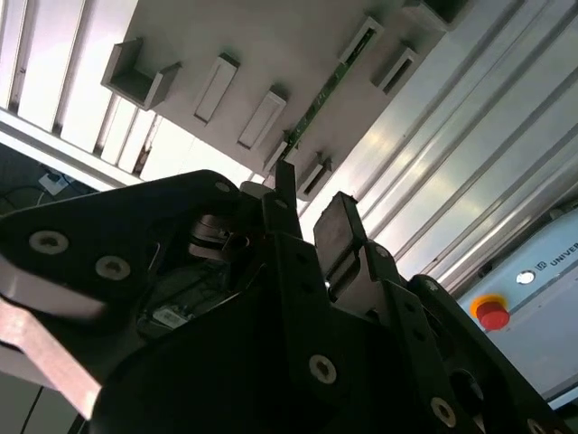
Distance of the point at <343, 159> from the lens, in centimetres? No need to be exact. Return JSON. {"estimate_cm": 33}
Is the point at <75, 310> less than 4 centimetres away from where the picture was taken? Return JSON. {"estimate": false}
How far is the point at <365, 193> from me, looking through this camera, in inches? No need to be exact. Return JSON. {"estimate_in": 14}
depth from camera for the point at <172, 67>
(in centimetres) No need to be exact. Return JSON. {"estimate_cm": 28}
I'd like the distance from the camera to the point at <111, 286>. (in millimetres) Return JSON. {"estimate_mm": 67}
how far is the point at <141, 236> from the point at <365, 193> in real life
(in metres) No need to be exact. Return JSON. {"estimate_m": 0.29}
